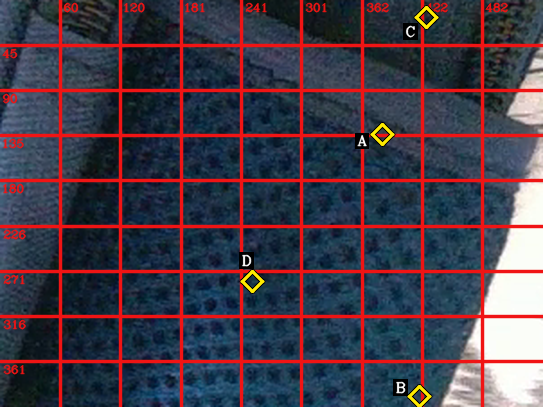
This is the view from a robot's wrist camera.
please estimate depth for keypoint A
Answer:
Around 9 cm
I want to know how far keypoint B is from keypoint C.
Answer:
Around 5 cm
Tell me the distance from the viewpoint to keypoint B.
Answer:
Around 9 cm
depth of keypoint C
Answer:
Around 9 cm
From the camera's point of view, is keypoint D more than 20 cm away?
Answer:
No
